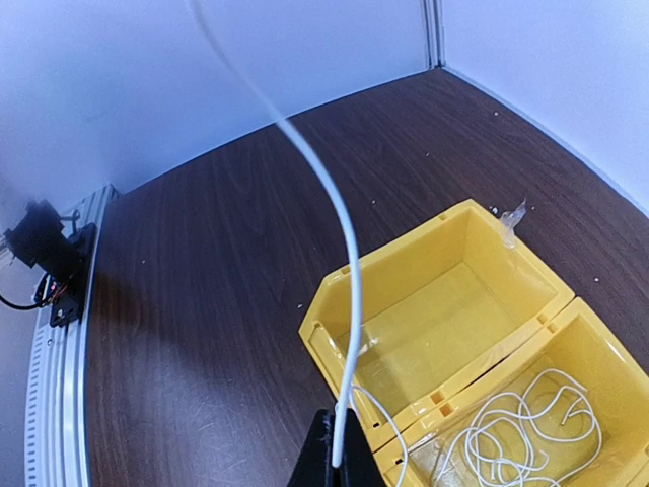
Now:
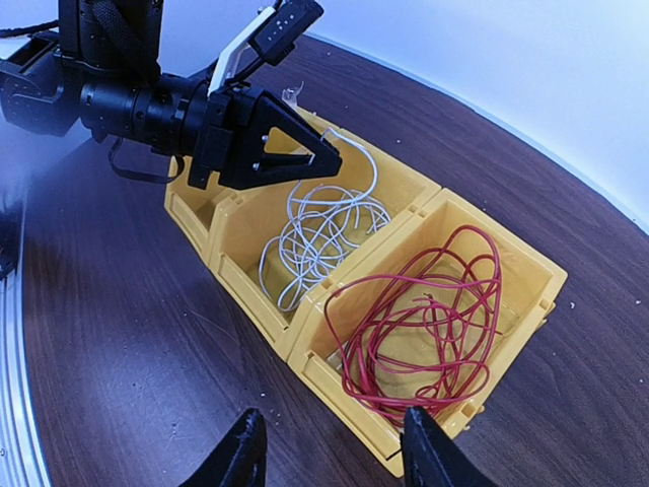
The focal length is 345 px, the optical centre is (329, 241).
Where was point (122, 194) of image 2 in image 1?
[227, 266]
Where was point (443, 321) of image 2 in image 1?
out of view
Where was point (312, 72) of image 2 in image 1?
[482, 139]
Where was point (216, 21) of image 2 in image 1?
[355, 42]
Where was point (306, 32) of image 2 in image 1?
[460, 75]
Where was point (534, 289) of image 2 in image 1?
out of view
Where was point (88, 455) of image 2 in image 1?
out of view
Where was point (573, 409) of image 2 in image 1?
out of view
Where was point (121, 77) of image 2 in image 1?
moved
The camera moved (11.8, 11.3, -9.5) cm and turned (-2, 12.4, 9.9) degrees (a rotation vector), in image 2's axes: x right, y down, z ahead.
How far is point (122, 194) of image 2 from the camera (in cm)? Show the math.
Match in image 1: (227, 266)
Lens distortion: too large to triangulate
Depth ≈ 44.7 cm
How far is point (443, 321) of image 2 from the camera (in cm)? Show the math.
Match in image 1: out of view, so can't triangulate
Depth ≈ 26.2 cm
